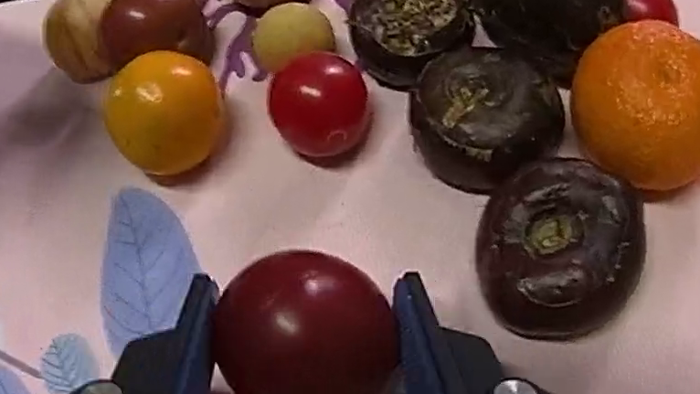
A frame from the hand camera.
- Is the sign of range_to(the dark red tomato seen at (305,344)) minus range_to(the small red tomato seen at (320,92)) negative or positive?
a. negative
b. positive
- a.
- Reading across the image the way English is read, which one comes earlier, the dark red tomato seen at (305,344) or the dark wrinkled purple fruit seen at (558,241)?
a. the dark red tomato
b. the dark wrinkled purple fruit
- a.
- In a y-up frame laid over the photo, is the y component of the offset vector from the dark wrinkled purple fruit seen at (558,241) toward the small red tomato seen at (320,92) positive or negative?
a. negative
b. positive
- b.
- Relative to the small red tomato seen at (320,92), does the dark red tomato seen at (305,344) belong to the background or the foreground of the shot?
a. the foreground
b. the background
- a.
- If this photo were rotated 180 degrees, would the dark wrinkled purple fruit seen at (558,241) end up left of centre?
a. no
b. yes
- b.
